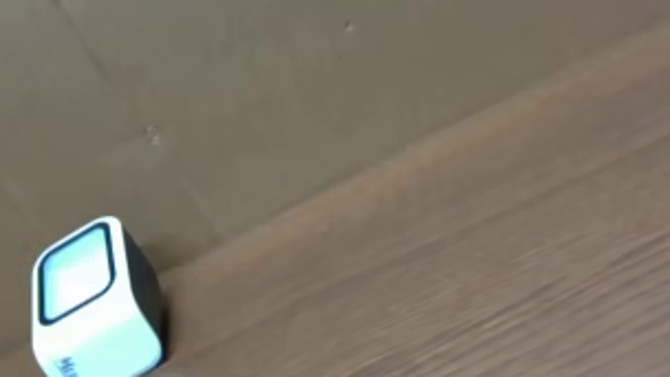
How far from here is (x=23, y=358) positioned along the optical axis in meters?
0.670

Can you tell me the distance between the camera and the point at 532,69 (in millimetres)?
618

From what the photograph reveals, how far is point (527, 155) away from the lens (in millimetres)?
532

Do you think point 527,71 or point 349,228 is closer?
point 349,228

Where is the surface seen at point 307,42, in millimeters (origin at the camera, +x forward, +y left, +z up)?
(598, 24, 121)

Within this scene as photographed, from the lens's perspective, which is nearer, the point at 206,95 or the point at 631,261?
the point at 631,261

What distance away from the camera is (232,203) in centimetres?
65.6

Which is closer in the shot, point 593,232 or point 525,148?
point 593,232

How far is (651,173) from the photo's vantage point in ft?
1.460

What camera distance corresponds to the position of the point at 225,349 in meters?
0.505

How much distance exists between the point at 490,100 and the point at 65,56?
0.364 m

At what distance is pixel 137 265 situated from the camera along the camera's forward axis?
57.1 cm

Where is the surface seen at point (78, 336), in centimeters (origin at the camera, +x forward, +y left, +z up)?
(50.6, 18.9, -10.9)

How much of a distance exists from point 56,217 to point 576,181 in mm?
454

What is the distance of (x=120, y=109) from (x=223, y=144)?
0.314 ft

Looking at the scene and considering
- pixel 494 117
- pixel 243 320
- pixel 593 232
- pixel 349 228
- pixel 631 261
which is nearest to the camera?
pixel 631 261

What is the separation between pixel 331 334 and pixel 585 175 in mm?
191

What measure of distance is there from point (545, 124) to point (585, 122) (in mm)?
33

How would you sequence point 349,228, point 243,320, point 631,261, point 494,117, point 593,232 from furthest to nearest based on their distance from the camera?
point 494,117, point 349,228, point 243,320, point 593,232, point 631,261

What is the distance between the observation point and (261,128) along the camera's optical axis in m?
0.628

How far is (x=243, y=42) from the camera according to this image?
1.951 feet

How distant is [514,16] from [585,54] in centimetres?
6.9

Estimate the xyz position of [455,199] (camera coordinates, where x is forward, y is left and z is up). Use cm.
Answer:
(53.1, -8.5, -0.8)
